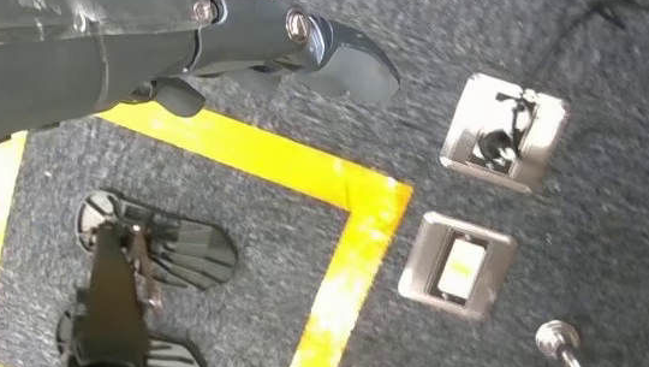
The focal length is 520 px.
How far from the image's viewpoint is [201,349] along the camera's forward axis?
28.94 inches

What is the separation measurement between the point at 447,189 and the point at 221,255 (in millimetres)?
307

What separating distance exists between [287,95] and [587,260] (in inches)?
16.54

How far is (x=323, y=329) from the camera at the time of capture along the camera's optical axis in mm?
713

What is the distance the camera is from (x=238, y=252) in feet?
2.32

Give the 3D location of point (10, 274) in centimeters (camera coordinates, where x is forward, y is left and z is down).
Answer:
(75.5, 49.1, 14.3)

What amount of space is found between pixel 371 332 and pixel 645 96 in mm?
431

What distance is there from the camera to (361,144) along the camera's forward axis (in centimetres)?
66.8

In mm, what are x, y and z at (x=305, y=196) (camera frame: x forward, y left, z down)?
(686, 27, 18)

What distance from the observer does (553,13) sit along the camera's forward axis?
0.63m

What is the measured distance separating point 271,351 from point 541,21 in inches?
21.39

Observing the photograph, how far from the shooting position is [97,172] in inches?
27.94

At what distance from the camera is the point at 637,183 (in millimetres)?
650

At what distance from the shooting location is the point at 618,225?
2.164 feet

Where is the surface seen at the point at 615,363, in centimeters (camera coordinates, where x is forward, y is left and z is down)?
(68.7, -36.1, 22.6)

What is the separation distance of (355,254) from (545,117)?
0.925ft

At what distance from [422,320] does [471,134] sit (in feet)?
0.82

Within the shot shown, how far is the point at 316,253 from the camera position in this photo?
2.287 feet
